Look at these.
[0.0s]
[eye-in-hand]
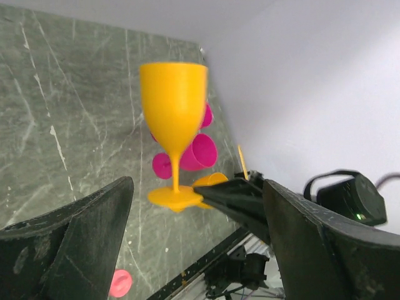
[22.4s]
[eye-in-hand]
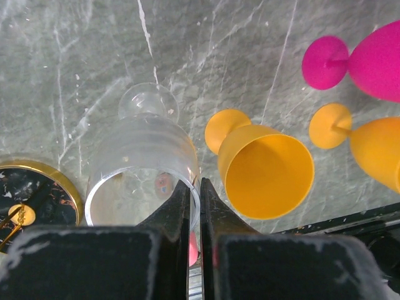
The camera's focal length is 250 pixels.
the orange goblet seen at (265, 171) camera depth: 10.9 inches.
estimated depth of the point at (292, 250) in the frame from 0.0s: 4.0 inches.
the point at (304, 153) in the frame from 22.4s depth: 8.6 inches.
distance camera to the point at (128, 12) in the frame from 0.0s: 25.8 inches.
